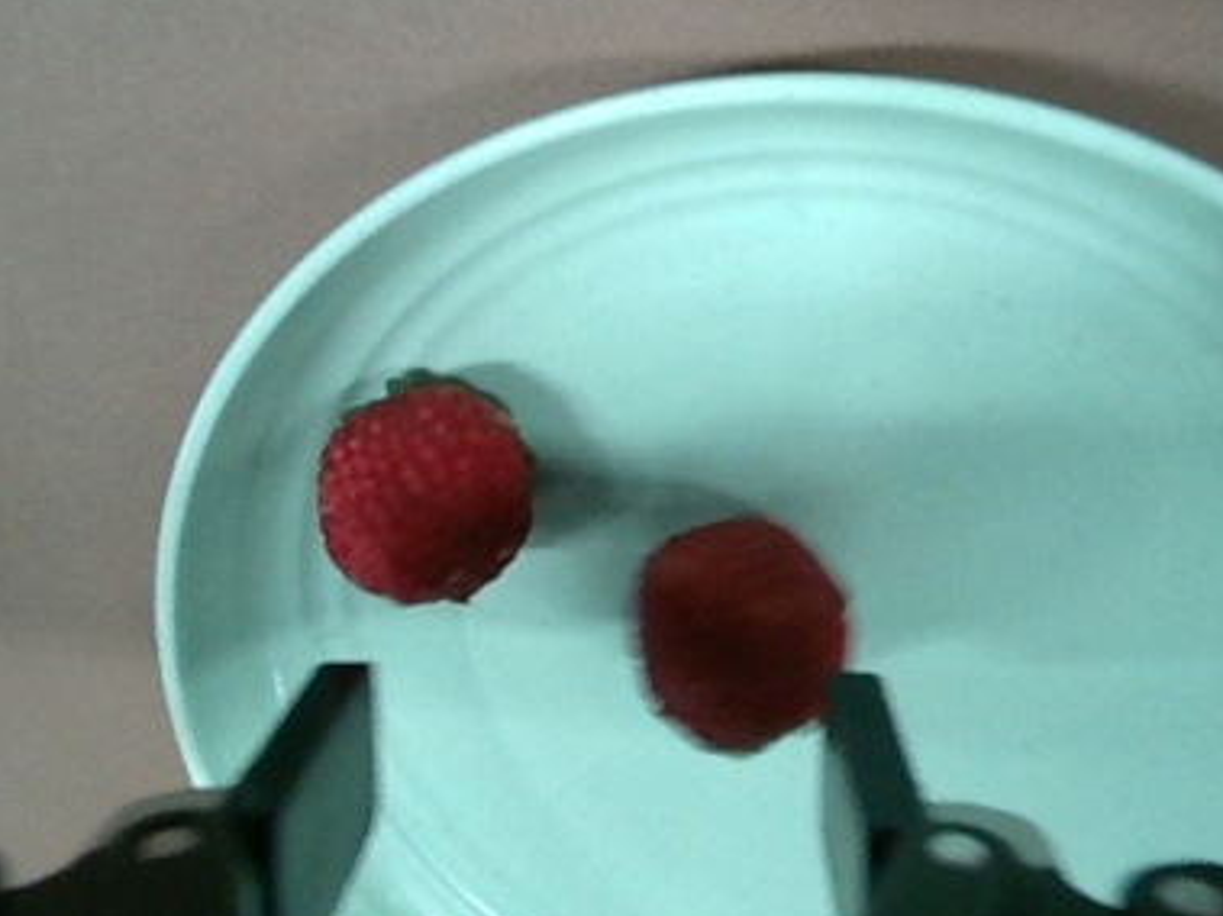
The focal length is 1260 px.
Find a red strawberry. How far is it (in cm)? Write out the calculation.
Location: (740, 611)
Endpoints: (731, 522), (756, 746)
Apparent size = √((756 − 731)² + (746 − 522)²) = 225 px
Real size ≈ 3.1 cm
Depth = focal length × real size / apparent size = 1260 × 3.1 / 225 = 17.4 cm
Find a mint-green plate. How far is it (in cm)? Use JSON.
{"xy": [1205, 556], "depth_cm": 17.6}
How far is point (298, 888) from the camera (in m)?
0.128
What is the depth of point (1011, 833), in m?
0.118
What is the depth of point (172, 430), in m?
0.207
